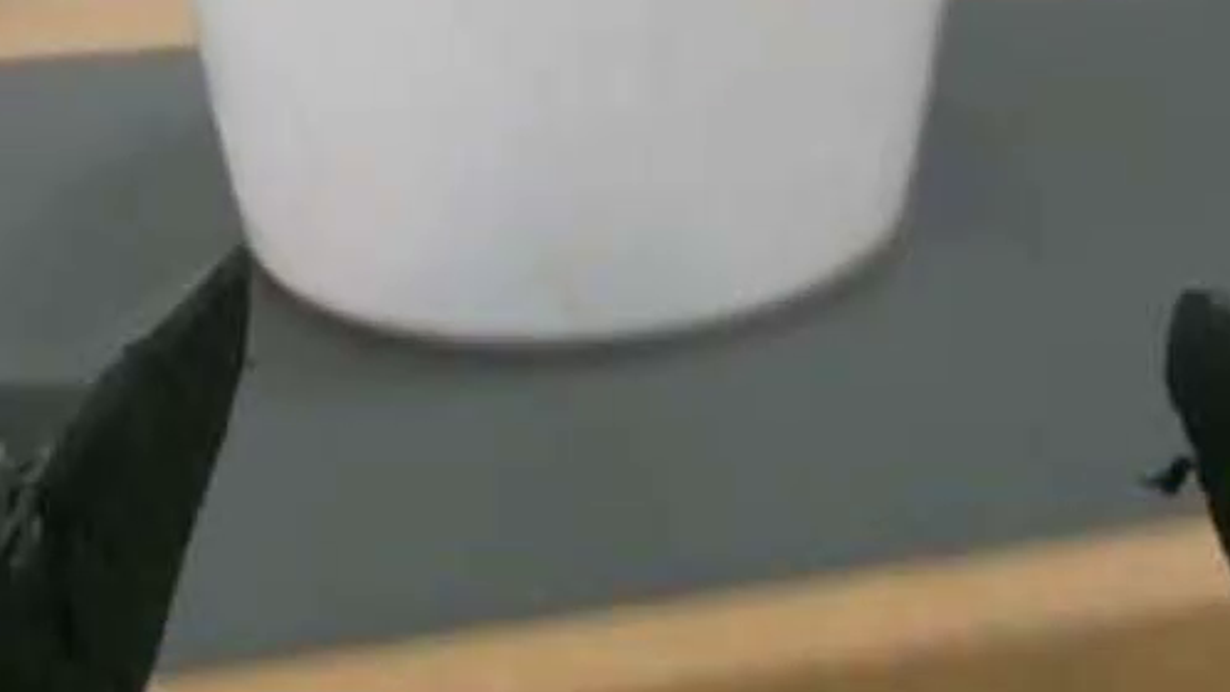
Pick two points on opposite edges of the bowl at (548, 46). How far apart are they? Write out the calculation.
Physical span ≈ 17.8 cm
Edge pixels: (206, 70), (942, 20)
Span in the image = √((942 - 206)² + (70 - 20)²) = 738 px
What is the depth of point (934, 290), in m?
0.30
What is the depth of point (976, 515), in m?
0.22
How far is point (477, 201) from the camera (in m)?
0.26
